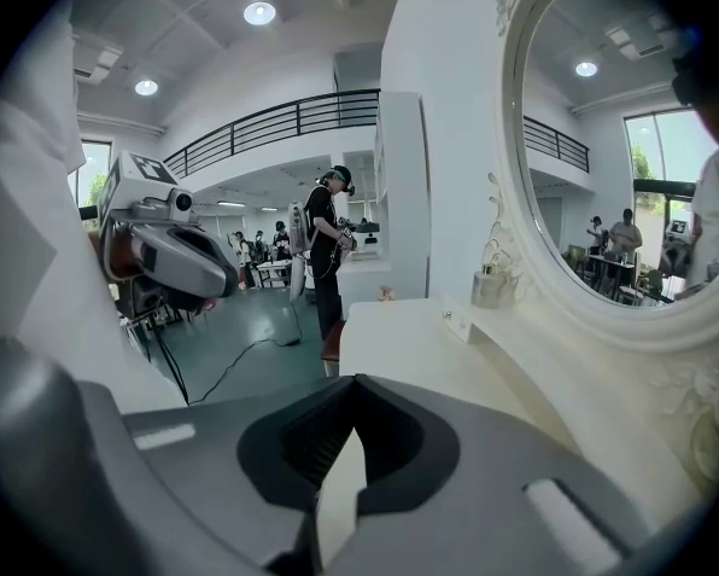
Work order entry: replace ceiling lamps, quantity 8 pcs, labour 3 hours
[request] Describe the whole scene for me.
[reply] A gripper fills the bottom of the view, next to a white table with an ornate oval mirror on the right. Another grey gripper with a camera and a black-and-white marker is on the left, and a person in dark clothes with a headset and a backpack stands further back. Behind them is a large white room with a green floor, a curved balcony with a black railing, and more people in the distance.
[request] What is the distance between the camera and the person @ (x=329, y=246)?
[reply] 1.43 metres
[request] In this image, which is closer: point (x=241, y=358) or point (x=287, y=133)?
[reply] Point (x=241, y=358)
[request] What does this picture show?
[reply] It shows a wrist or gripper camera's view of a white dressing table with an ornate mirror, in a large room where several people are standing or working.
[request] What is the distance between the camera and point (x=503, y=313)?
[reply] 0.35 metres
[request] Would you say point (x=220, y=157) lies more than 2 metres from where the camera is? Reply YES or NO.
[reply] YES
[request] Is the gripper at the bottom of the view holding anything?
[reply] No, it doesn't appear to be holding anything.
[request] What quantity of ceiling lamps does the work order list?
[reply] 8 pcs
